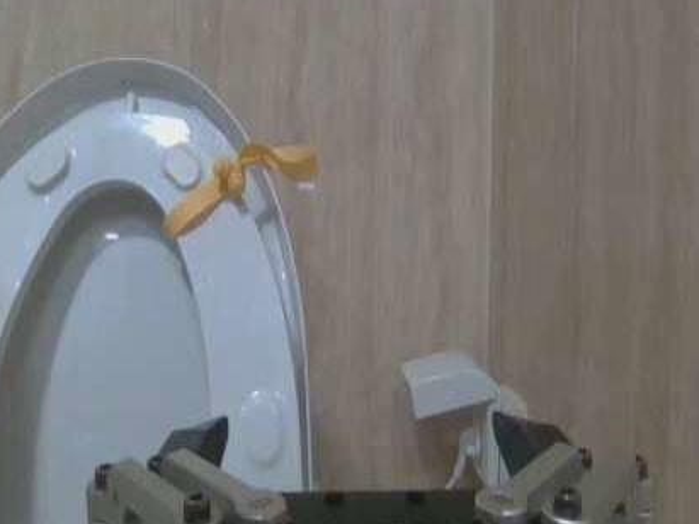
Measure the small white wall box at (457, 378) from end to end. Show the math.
Physical size ~ 10.7 cm
Opposite edges: (410, 390), (486, 372)
Size in pixels = sqrt((486 - 410)**2 + (390 - 372)**2) = 78 px
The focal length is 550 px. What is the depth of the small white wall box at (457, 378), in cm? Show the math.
Distance from the camera = focal length * physical size / size in pixels = 550 * 10.7 / 78 = 75.4 cm
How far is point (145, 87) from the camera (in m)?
0.579
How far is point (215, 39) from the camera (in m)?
0.810
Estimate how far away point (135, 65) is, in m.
0.578
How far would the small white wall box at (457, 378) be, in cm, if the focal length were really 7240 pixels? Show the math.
Distance from the camera = focal length * physical size / size in pixels = 7240 * 10.7 / 78 = 993.2 cm
